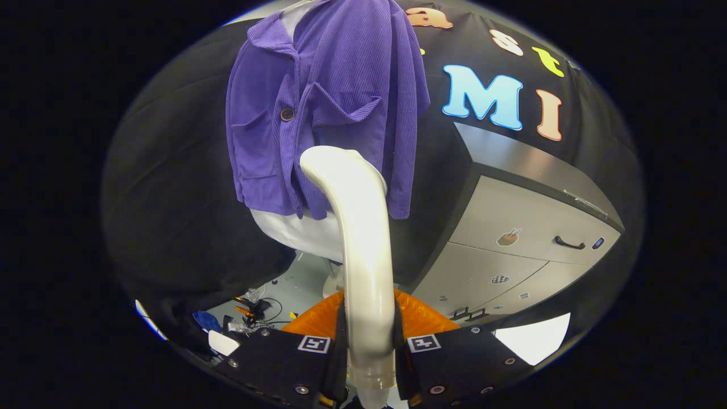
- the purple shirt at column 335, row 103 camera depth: 0.179 metres
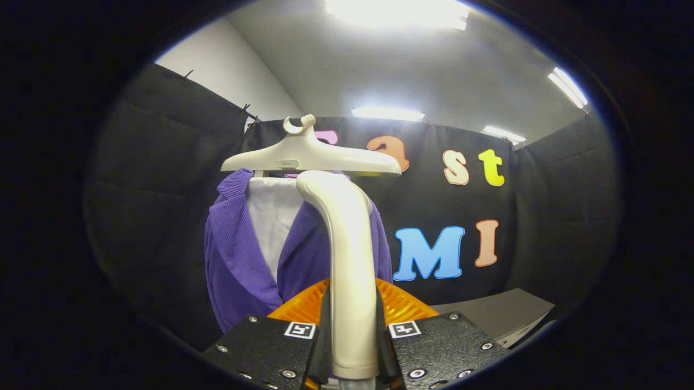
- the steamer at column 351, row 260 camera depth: 0.105 metres
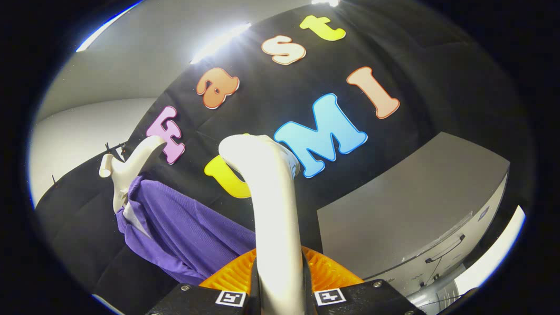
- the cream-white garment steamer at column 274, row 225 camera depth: 0.107 metres
